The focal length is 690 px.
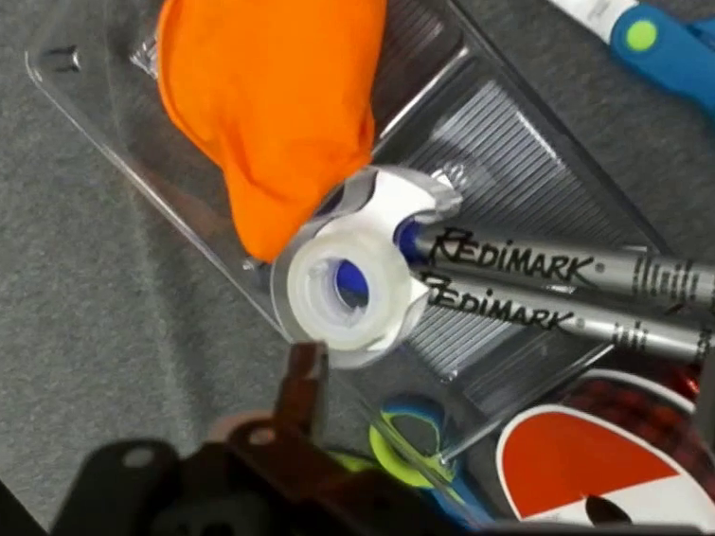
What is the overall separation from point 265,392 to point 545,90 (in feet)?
0.657

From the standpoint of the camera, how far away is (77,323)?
0.375m

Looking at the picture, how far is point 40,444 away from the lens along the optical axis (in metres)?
0.414

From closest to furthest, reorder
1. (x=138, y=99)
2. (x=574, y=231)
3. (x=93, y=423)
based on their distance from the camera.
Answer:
(x=574, y=231)
(x=138, y=99)
(x=93, y=423)

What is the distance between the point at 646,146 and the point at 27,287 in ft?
1.019

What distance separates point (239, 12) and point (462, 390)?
0.620ft

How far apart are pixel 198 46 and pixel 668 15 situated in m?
0.171

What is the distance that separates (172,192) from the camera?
328 millimetres

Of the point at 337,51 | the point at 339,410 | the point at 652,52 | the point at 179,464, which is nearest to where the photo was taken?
the point at 179,464

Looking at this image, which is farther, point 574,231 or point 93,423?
point 93,423

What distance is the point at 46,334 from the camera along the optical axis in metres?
0.383

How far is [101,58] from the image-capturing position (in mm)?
318

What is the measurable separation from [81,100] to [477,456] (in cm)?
24.9

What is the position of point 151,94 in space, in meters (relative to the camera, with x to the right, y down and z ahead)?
(-0.091, -0.077, 0.317)

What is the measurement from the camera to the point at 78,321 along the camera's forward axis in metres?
0.374

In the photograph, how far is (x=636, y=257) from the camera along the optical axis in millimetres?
224

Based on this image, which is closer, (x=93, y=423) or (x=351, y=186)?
(x=351, y=186)

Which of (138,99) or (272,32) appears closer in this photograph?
(272,32)

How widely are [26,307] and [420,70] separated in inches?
9.68

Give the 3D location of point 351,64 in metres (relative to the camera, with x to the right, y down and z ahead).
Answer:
(-0.002, -0.063, 0.219)

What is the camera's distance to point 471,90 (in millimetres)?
278

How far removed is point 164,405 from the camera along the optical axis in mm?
380

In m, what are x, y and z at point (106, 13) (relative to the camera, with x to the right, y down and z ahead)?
(-0.108, -0.109, 0.310)
